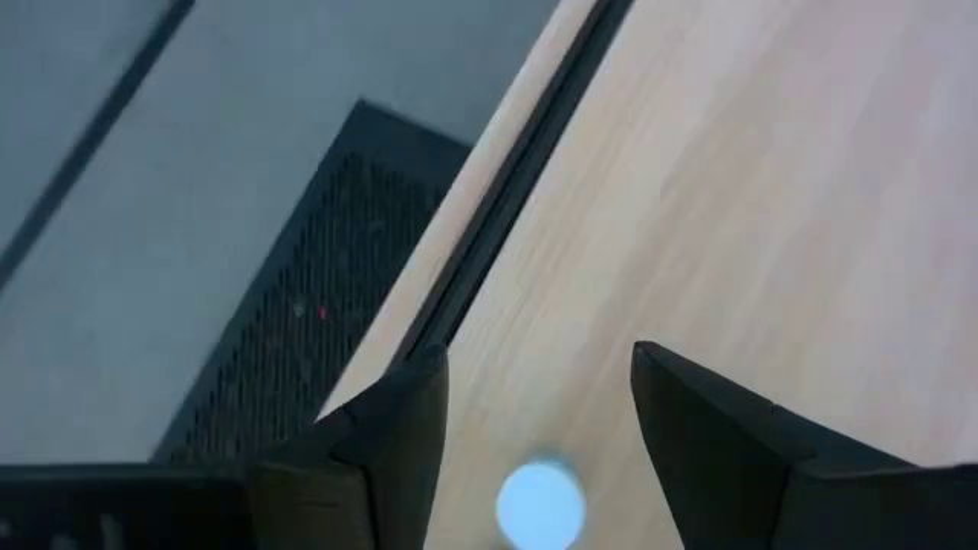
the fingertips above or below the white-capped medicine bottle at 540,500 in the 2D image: above
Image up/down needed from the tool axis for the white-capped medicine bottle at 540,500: down
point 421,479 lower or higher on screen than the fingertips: lower
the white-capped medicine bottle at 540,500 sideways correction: 0.5 centimetres to the right
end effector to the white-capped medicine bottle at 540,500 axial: 2.8 centimetres
